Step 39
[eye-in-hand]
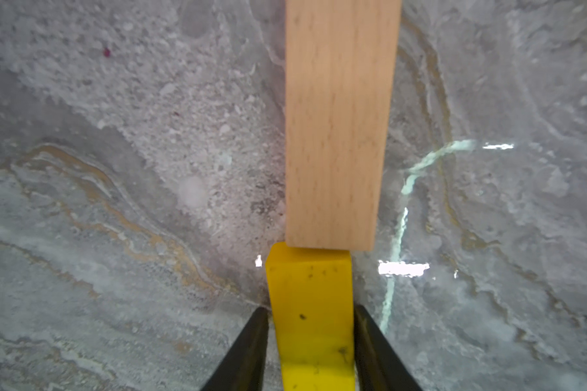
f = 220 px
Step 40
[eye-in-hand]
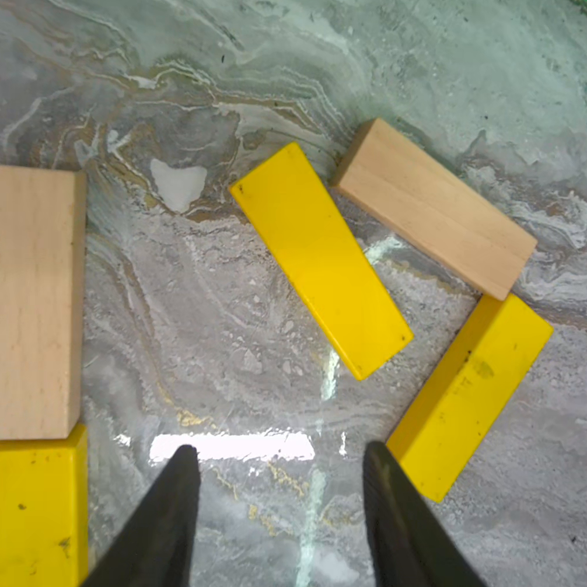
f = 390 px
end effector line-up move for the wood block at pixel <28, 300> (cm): left: 8.6, up: 1.0
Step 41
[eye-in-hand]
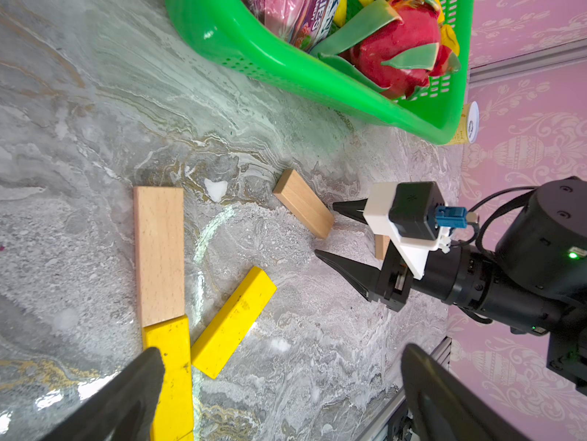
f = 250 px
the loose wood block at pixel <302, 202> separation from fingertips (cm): 17.9
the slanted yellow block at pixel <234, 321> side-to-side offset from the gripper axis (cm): left: 4.2
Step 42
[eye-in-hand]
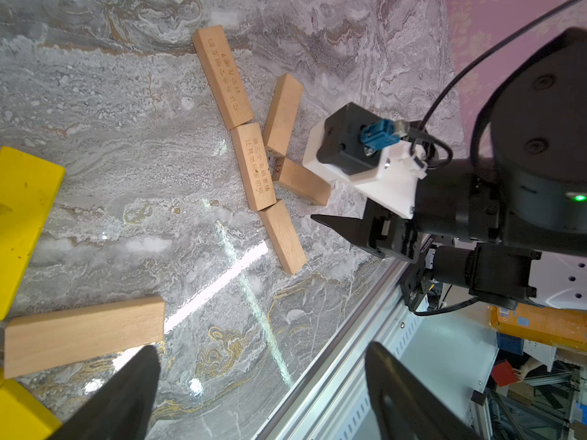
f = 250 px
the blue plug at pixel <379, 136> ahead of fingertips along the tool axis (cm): 7.8
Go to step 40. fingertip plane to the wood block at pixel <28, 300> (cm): 4.8
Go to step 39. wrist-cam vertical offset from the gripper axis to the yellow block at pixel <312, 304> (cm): up: 1.9
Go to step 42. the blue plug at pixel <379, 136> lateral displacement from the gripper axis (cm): right: 6.5
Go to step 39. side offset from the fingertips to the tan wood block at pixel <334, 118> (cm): right: 0.7
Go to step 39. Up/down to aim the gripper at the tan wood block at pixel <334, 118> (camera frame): up
